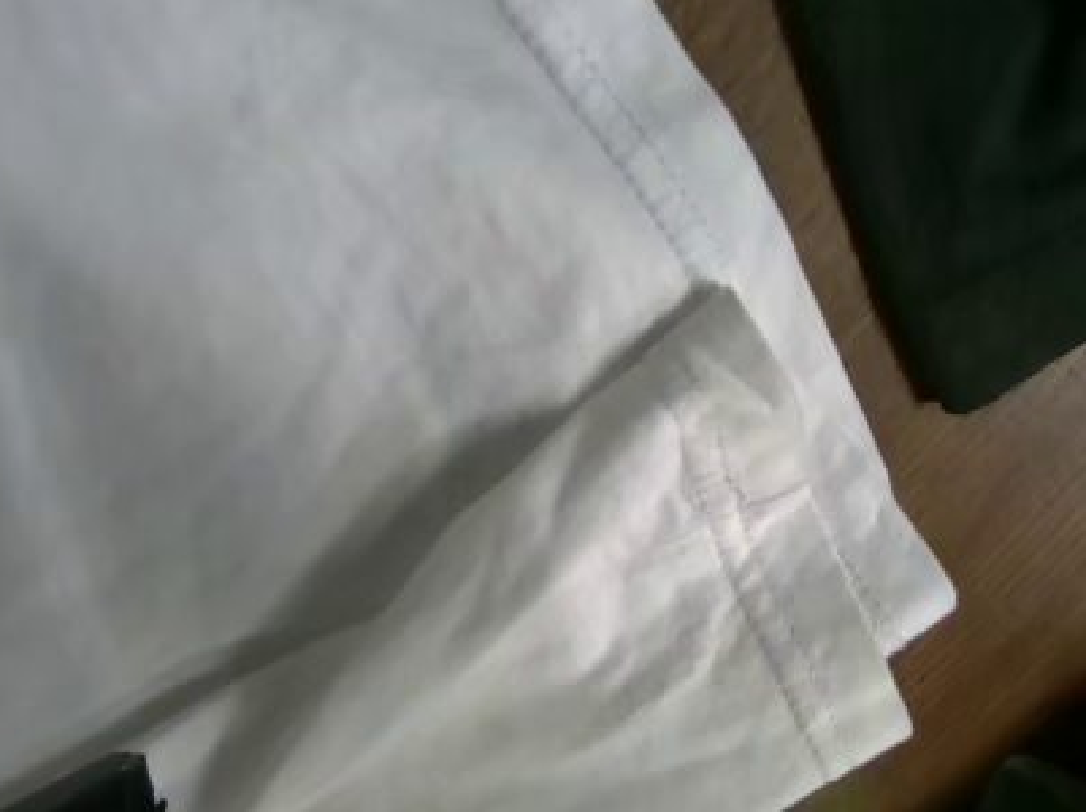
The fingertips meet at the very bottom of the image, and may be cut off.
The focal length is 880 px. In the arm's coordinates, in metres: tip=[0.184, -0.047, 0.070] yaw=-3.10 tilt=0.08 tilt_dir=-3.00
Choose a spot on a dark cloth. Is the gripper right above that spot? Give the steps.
Dark cloth: at (1079, 136)
Spot straight below the gripper: (538, 496)
Gap right in the image ~ 0.092 m
Gap up in the image ~ 0.064 m
Image right, in the arm's axes = (cos(yaw), sin(yaw)) = (cos(-3.10), sin(-3.10)) = (-0.999, -0.042)
Image up, in the arm's axes = (-sin(yaw), cos(yaw)) = (0.042, -0.999)
Move = gap right * image right + gap up * image up = 0.092 * (-0.999, -0.042) + 0.064 * (0.042, -0.999) = (-0.089, -0.068) m
New position = tip + move = (0.184, -0.047) + (-0.089, -0.068) = (0.095, -0.115) m
Length of the move = sqrt((-0.089)**2 + (-0.068)**2) = 0.112 m
Lined up (within 0.02 m)? 0.112 >= 0.02, so no
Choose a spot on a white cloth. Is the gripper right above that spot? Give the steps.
White cloth: at (272, 461)
Spot straight below the gripper: (538, 496)
Gap right in the image ~ -0.050 m
Gap up in the image ~ 0.006 m
Image right, in the arm's axes = (cos(yaw), sin(yaw)) = (cos(-3.10), sin(-3.10)) = (-0.999, -0.042)
Image up, in the arm's axes = (-sin(yaw), cos(yaw)) = (0.042, -0.999)
Move = gap right * image right + gap up * image up = -0.050 * (-0.999, -0.042) + 0.006 * (0.042, -0.999) = (0.050, -0.004) m
New position = tip + move = (0.184, -0.047) + (0.050, -0.004) = (0.234, -0.051) m
Length of the move = sqrt(0.050**2 + (-0.004)**2) = 0.050 m
Lined up (within 0.02 m)? 0.050 >= 0.02, so no
